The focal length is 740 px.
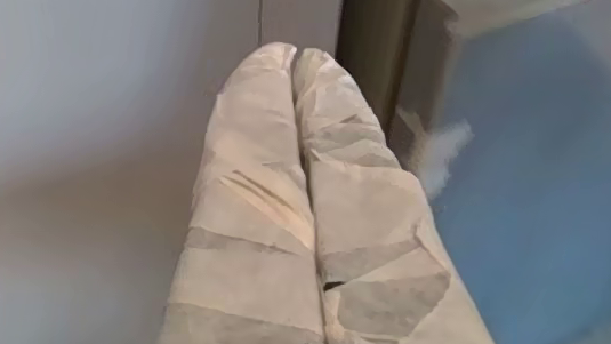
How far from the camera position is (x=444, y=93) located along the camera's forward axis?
53.9 cm

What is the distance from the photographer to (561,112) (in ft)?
2.131

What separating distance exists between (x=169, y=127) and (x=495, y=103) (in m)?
0.246

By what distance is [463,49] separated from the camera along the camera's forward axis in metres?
0.509

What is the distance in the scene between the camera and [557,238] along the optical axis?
34.21 inches

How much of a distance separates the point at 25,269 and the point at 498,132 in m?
0.391

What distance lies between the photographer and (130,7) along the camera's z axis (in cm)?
44.6

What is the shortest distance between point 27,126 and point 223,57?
142mm

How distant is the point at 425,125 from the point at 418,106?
0.015 m

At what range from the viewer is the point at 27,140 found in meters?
0.479

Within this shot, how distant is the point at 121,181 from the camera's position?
0.559 m

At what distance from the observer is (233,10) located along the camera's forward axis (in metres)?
0.494

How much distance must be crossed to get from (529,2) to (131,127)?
0.946ft

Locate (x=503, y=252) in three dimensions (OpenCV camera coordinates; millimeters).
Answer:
(203, 82, 823)

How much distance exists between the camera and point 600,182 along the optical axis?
0.808m

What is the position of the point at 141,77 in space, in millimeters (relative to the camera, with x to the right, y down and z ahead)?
(-113, -64, 494)

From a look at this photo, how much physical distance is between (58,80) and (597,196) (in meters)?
0.605

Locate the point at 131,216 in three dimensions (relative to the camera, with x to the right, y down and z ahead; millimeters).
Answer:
(-142, 36, 597)
